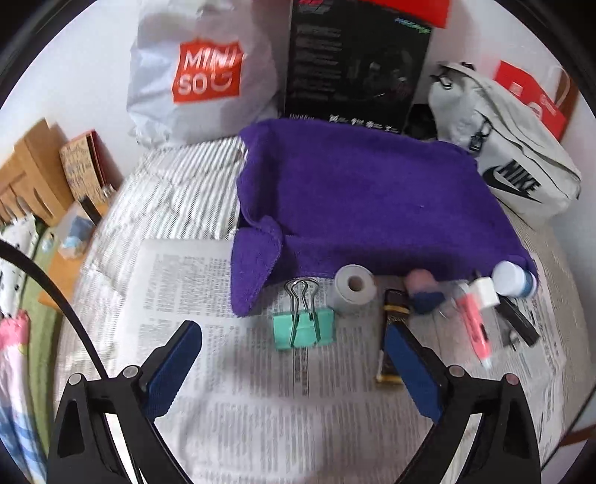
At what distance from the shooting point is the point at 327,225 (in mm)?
210

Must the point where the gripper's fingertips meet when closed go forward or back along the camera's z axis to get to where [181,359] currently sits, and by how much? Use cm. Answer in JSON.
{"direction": "back", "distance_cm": 4.5}

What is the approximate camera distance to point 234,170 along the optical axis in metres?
0.257

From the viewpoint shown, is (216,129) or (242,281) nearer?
(242,281)

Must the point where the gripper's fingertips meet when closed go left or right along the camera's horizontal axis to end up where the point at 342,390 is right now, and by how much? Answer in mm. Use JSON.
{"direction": "right", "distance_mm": 34}

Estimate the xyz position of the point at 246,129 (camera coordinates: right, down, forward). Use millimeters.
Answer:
(-62, -168, 258)

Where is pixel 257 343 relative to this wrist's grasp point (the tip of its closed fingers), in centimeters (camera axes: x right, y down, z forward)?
(-2.6, 2.6, 2.3)

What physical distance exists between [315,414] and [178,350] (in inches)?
3.97

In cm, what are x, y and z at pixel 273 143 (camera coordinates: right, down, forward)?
(-2.6, -13.8, 25.0)

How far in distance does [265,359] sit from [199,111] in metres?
0.292

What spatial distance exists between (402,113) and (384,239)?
262 mm

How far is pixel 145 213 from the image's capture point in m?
0.216

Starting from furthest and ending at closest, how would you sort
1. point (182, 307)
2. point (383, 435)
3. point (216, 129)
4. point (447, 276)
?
point (216, 129) > point (447, 276) > point (182, 307) > point (383, 435)

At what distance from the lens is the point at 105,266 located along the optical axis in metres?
0.176

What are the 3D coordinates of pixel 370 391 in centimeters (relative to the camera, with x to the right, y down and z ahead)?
(5.4, 9.4, 13.7)

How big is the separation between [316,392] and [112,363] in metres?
0.165

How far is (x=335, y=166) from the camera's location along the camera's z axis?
263 millimetres

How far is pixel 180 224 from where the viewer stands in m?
0.210

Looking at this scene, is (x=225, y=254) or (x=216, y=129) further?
(x=216, y=129)

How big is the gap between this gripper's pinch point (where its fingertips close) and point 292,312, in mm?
22

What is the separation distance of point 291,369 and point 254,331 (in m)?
0.038

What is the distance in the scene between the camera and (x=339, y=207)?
22.3cm

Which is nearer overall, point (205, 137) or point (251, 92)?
point (251, 92)

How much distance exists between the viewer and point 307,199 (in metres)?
0.228

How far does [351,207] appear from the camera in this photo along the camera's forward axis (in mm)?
225

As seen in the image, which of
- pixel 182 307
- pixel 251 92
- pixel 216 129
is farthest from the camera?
pixel 216 129

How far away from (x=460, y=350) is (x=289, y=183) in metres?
0.240
